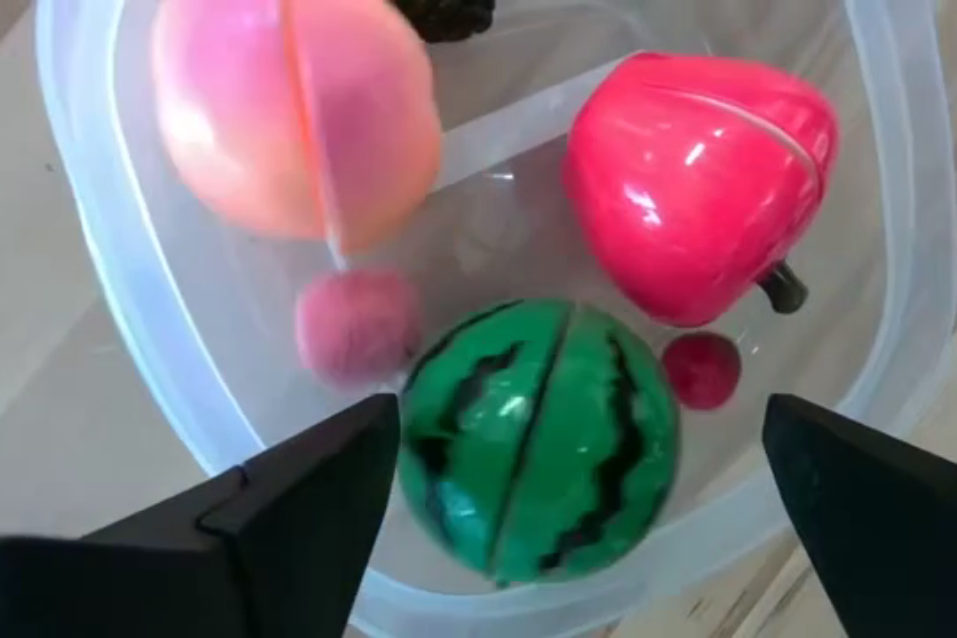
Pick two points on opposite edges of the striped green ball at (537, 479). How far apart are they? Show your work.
Real size ≈ 5.6 cm
Endpoints: (537, 300), (537, 580)
Size in pixels = 580 - 300 = 280 px
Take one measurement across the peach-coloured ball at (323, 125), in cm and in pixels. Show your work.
Real size ≈ 4.8 cm
Endpoints: (158, 125), (440, 125)
Size in pixels = 440 - 158 = 282 px
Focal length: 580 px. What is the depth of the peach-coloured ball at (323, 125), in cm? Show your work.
Depth = focal length · real size / size in pixels = 580 · 4.8 / 282 = 9.9 cm
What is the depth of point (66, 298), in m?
0.131
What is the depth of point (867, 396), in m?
0.206
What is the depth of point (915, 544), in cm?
7.1
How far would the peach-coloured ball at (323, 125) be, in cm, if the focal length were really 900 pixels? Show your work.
Depth = focal length · real size / size in pixels = 900 · 4.8 / 282 = 15.3 cm
